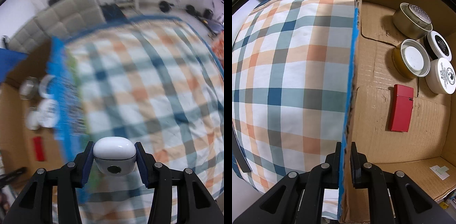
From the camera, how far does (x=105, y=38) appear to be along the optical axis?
26.5 cm

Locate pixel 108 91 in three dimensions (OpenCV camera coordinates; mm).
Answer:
(-7, -47, 237)

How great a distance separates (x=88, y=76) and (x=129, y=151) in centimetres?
21.9

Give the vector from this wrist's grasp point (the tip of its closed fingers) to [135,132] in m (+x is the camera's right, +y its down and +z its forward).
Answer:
(0.043, -0.001, 0.084)

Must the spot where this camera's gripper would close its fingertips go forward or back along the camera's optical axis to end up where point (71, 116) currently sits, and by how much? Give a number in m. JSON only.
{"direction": "forward", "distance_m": 0.046}

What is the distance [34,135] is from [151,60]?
39.8cm

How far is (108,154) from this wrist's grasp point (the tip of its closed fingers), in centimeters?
3.5

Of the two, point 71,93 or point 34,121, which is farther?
point 34,121

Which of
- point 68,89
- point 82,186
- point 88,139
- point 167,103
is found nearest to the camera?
point 82,186

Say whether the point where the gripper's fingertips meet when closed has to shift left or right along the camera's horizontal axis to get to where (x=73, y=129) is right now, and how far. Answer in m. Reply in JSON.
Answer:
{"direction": "left", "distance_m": 0.068}

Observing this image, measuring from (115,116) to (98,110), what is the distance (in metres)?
0.042

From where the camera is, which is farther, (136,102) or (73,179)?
(136,102)

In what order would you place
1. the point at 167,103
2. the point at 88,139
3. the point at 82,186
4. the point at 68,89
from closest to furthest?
the point at 82,186
the point at 68,89
the point at 167,103
the point at 88,139

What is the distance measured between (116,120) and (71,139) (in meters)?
0.104

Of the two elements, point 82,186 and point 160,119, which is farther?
point 160,119

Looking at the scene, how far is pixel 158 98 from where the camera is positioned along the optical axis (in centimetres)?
21.3

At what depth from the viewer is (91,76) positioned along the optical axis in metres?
0.252

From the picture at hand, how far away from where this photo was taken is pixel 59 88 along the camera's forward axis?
5.91 inches

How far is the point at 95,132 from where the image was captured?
0.227 metres

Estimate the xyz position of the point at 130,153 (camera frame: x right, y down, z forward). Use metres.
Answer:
(0.017, 0.038, 0.093)

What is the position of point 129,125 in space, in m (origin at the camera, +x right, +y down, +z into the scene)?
(0.035, 0.027, 0.216)

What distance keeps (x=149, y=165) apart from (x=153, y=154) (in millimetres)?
142

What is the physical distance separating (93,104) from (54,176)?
190 millimetres

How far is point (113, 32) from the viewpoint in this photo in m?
0.261

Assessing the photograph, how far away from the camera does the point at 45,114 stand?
219 millimetres

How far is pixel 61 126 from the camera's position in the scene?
0.441 ft

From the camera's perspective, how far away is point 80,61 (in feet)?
0.882
